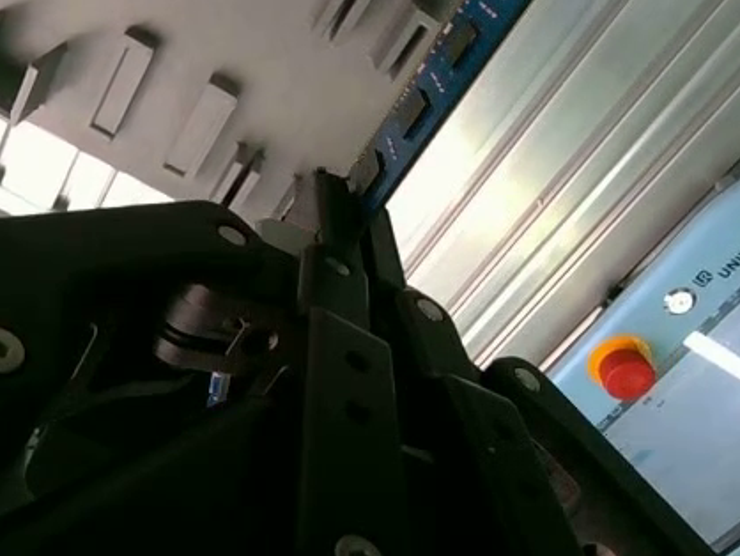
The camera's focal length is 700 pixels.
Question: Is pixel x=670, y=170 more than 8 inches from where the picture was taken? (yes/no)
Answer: yes

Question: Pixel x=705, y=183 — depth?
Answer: 16.2 inches

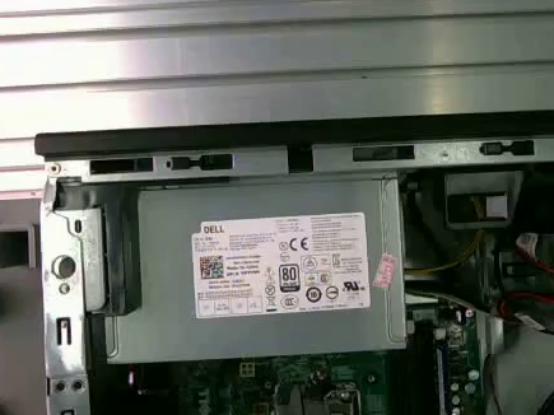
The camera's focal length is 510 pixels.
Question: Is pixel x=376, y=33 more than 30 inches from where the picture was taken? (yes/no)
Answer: no

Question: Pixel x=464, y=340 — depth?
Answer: 14.5 inches

